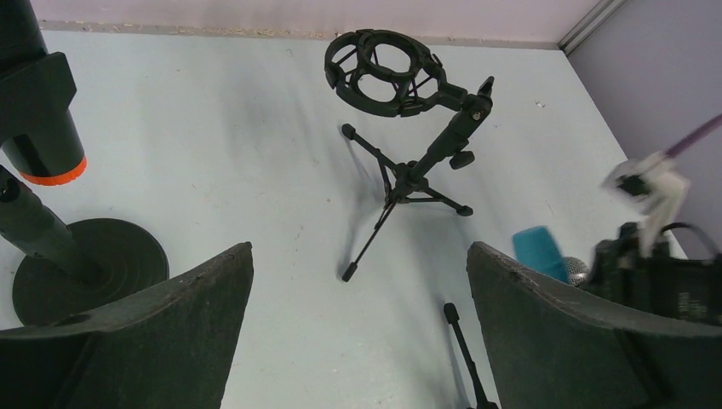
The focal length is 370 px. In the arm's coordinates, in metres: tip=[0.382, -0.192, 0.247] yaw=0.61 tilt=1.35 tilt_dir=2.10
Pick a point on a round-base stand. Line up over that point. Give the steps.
Round-base stand: pixel (86, 265)
Spot straight below the gripper: (282, 332)
Offset right in the image ≈ -0.160 m
Offset up in the image ≈ 0.036 m
Image right, in the arm's axes = (cos(yaw), sin(yaw)) = (cos(0.61), sin(0.61)) = (0.820, 0.573)
Image up, in the arm's axes = (-sin(yaw), cos(yaw)) = (-0.573, 0.820)
Move = offset right · image right + offset up · image up = -0.160 · (0.820, 0.573) + 0.036 · (-0.573, 0.820) = (-0.152, -0.062) m
New position = tip + move = (0.382, -0.192) + (-0.152, -0.062) = (0.230, -0.254) m
Distance to move = √((-0.152)² + (-0.062)²) = 0.164 m
Lined up already (within 0.02 m)? 0.164 ≥ 0.02, so no
